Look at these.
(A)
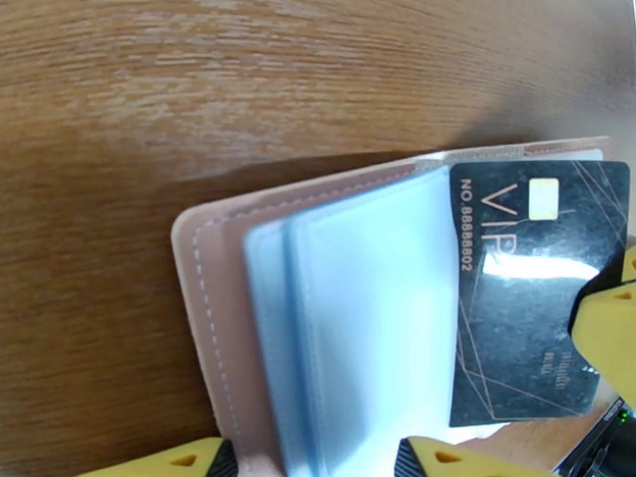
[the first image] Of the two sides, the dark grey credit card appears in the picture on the right.
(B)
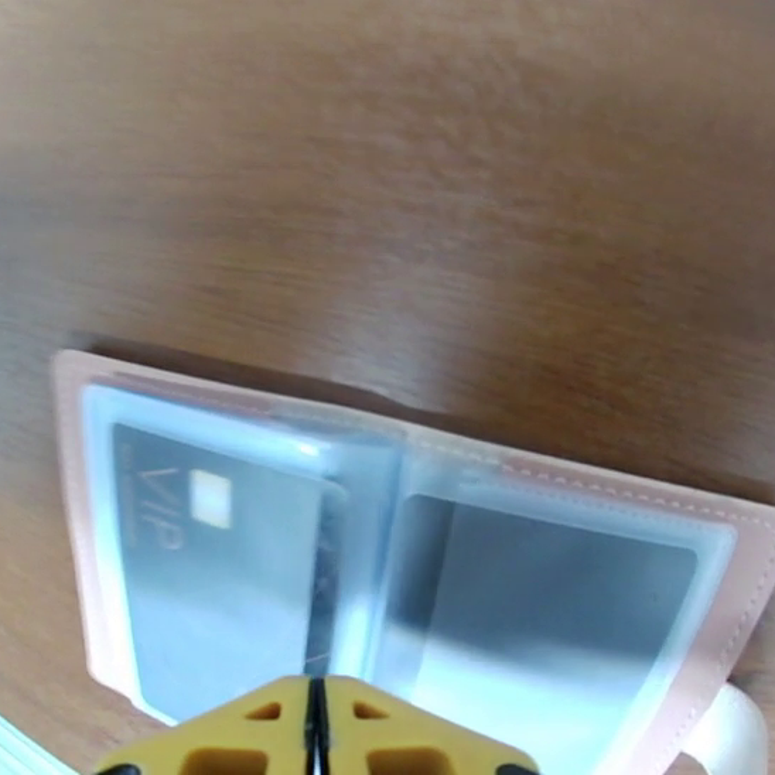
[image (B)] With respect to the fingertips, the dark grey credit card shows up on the left side of the frame.
